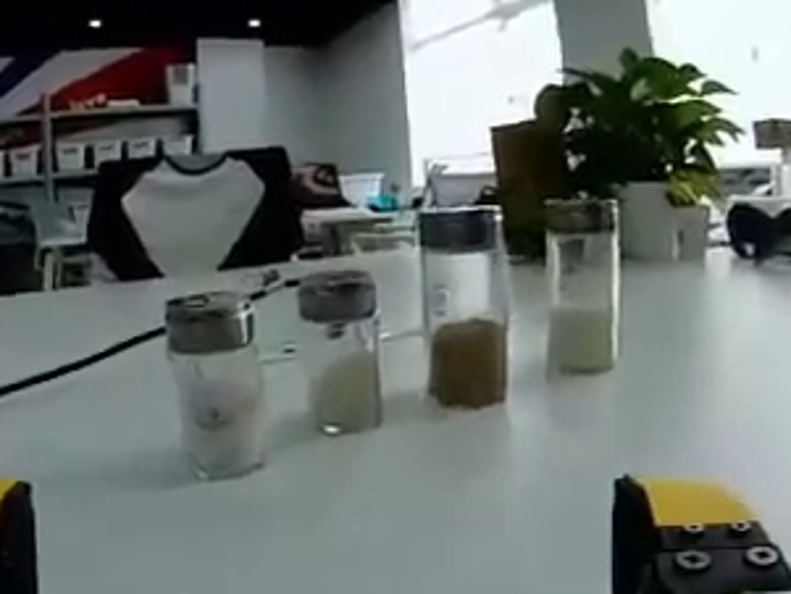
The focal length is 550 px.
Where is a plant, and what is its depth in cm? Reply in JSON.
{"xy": [645, 122], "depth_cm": 80.6}
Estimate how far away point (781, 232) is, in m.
0.636
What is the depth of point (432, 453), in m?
0.269
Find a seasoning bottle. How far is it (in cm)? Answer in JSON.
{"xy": [463, 272], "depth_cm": 31.6}
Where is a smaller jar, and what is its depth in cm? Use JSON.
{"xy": [214, 327], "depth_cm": 25.1}
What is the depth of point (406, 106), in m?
4.338
